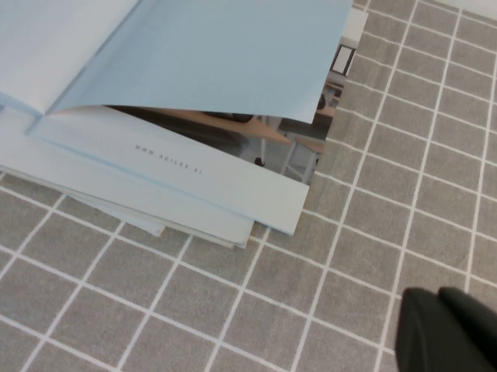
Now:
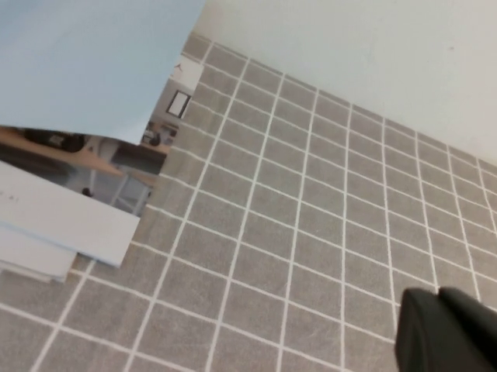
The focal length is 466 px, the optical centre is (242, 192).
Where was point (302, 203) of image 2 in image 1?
[486, 163]
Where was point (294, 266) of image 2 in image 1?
[477, 236]
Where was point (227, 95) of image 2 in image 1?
[395, 43]
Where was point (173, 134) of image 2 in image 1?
[338, 94]
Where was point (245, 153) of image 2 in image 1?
[418, 108]
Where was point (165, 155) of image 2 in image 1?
[330, 118]
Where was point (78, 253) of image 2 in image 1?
[255, 222]
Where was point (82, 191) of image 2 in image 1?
[255, 161]
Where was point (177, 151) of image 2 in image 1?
[343, 112]
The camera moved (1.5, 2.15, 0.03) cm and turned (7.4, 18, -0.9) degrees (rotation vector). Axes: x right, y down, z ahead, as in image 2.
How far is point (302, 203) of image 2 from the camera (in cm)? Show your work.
In image 1: (486, 163)
Lens distortion: small
Without the rotation = (486, 163) rotated by (-7.4, -18, 0.9) degrees = (321, 226)
Disparity in y = 226 - 203 = 23 px
Pixels from centre = 226 - 192 = 34 px
Depth = (focal length · move down - pixels from centre · move ahead) / disparity = (466 · 2.15 - 34 · 0.03) / 23 = (1001.9 - 1.02) / 23 = 1000.88 / 23 = 43.5 cm
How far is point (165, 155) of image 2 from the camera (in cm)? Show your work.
In image 1: (330, 118)
Lens distortion: small
Without the rotation = (330, 118) rotated by (-7.4, -18, 0.9) degrees = (183, 180)
Disparity in y = 180 - 155 = 25 px
Pixels from centre = 180 - 192 = -12 px
Depth = (focal length · move down - pixels from centre · move ahead) / disparity = (466 · 2.15 - (-12) · 0.03) / 25 = (1001.9 - (-0.36)) / 25 = 1002.26 / 25 = 40.1 cm
